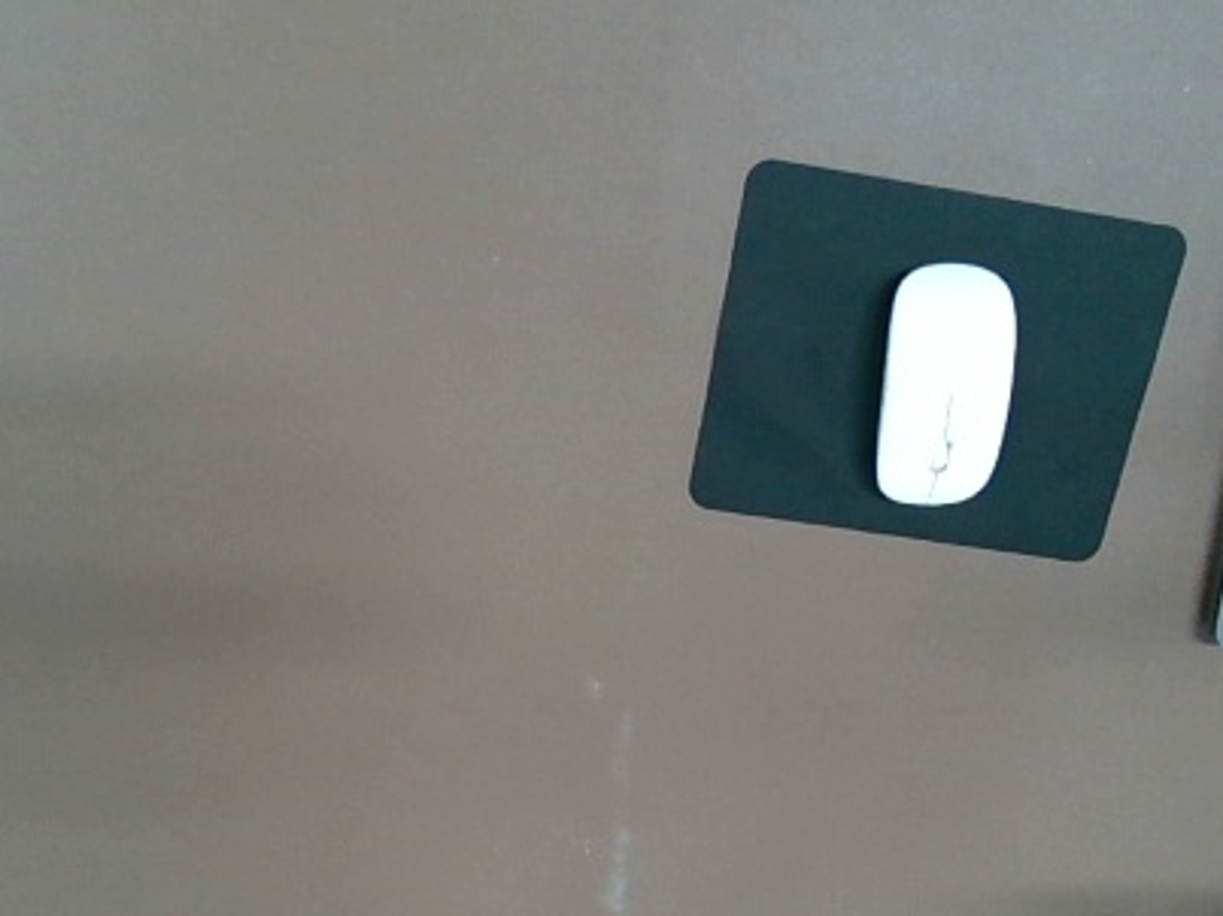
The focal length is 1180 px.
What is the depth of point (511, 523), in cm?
56.9
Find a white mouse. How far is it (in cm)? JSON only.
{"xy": [951, 329], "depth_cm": 52.6}
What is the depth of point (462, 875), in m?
0.625
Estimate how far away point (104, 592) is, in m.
0.575
